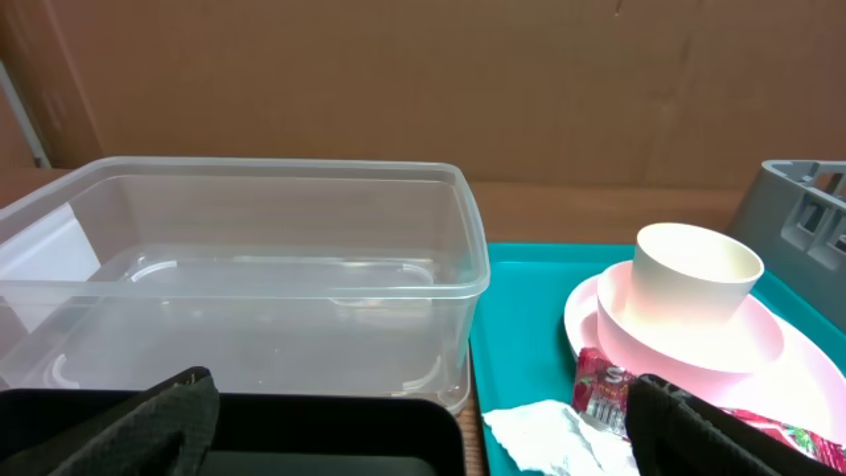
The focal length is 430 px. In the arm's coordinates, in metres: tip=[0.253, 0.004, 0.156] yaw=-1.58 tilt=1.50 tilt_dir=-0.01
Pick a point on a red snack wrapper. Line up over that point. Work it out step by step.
Red snack wrapper: pixel (603, 378)
Where the gripper would land: below the image
Error right in the image ≈ 0.110 m
Error up in the image ≈ 0.107 m
Image right, in the arm's axes = (cos(yaw), sin(yaw)) = (cos(-1.58), sin(-1.58)) = (-0.009, -1.000)
Image up, in the arm's axes = (-sin(yaw), cos(yaw)) = (1.000, -0.009)
Move = error right × image right + error up × image up = 0.110 × (-0.009, -1.000) + 0.107 × (1.000, -0.009) = (0.106, -0.111) m
Goal = tip + move = (0.253, 0.004) + (0.106, -0.111) = (0.359, -0.107) m
Distance to move = √(0.106² + (-0.111)²) = 0.153 m
Lined up already (within 0.02 m)? 0.153 ≥ 0.02, so no
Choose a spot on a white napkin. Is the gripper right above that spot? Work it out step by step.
White napkin: pixel (553, 444)
Where the gripper would land: below the image
Error right in the image ≈ 0.084 m
Error up in the image ≈ 0.090 m
Image right, in the arm's axes = (cos(yaw), sin(yaw)) = (cos(-1.58), sin(-1.58)) = (-0.009, -1.000)
Image up, in the arm's axes = (-sin(yaw), cos(yaw)) = (1.000, -0.009)
Move = error right × image right + error up × image up = 0.084 × (-0.009, -1.000) + 0.090 × (1.000, -0.009) = (0.089, -0.085) m
Goal = tip + move = (0.253, 0.004) + (0.089, -0.085) = (0.342, -0.081) m
Distance to move = √(0.089² + (-0.085)²) = 0.123 m
Lined up (within 0.02 m)? 0.123 ≥ 0.02, so no
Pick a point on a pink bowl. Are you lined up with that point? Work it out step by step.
Pink bowl: pixel (703, 362)
Where the gripper would land: below the image
Error right in the image ≈ 0.189 m
Error up in the image ≈ 0.133 m
Image right, in the arm's axes = (cos(yaw), sin(yaw)) = (cos(-1.58), sin(-1.58)) = (-0.009, -1.000)
Image up, in the arm's axes = (-sin(yaw), cos(yaw)) = (1.000, -0.009)
Move = error right × image right + error up × image up = 0.189 × (-0.009, -1.000) + 0.133 × (1.000, -0.009) = (0.131, -0.190) m
Goal = tip + move = (0.253, 0.004) + (0.131, -0.190) = (0.384, -0.186) m
Distance to move = √(0.131² + (-0.190)²) = 0.231 m
Lined up (within 0.02 m)? 0.231 ≥ 0.02, so no
